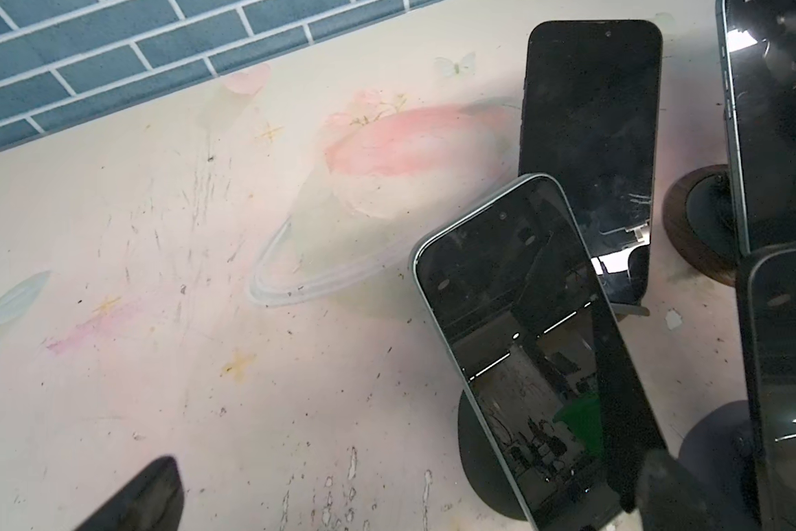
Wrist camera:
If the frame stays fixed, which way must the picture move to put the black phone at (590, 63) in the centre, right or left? Left.
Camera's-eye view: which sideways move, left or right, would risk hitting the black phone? Right.
